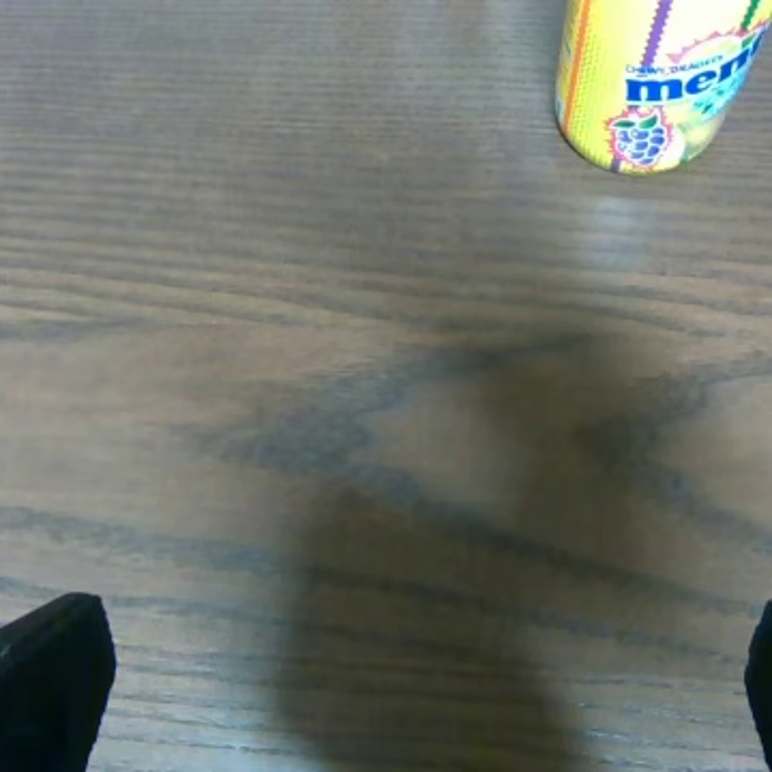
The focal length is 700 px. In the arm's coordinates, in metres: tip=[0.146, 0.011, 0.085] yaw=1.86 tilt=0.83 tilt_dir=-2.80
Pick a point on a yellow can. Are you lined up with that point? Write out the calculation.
Yellow can: pixel (659, 84)
Where the gripper would land if lowered vertically: (438, 643)
Offset right in the picture ≈ 0.064 m
Offset up in the picture ≈ 0.149 m
Picture right, in the arm's axes = (cos(yaw), sin(yaw)) = (cos(1.86), sin(1.86)) = (-0.285, 0.958)
Picture up, in the arm's axes = (-sin(yaw), cos(yaw)) = (-0.958, -0.285)
Move = offset right × picture right + offset up × picture up = 0.064 × (-0.285, 0.958) + 0.149 × (-0.958, -0.285) = (-0.161, 0.019) m
Goal = tip + move = (0.146, 0.011) + (-0.161, 0.019) = (-0.015, 0.030) m
Distance to move = √((-0.161)² + 0.019²) = 0.162 m
Lined up (within 0.02 m)? 0.162 ≥ 0.02, so no
